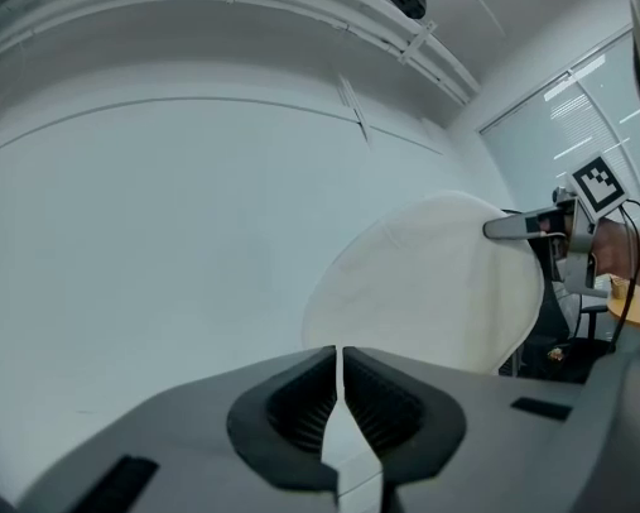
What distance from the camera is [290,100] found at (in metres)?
0.787

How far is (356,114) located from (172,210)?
3.502 ft

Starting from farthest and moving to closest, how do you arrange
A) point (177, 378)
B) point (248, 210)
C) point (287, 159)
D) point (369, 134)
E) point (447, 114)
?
1. point (447, 114)
2. point (369, 134)
3. point (287, 159)
4. point (248, 210)
5. point (177, 378)

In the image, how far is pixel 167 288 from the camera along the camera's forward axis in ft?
1.429

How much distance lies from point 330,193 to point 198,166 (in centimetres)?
47.7

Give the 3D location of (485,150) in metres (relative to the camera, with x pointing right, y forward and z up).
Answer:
(1.562, 1.281, 1.010)

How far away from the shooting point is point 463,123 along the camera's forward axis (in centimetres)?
139.0

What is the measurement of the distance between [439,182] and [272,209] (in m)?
1.175

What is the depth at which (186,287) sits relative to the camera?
0.456m

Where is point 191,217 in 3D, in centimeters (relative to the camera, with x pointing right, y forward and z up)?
(-37.8, 50.2, 10.9)

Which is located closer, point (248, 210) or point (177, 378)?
point (177, 378)

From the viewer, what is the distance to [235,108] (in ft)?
2.138

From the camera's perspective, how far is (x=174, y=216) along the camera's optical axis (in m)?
0.483

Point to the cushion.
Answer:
(422, 286)

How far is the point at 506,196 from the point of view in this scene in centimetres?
120.5

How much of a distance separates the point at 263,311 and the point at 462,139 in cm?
230.8

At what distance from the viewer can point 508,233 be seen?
169 mm

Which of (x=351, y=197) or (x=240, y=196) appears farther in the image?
(x=351, y=197)
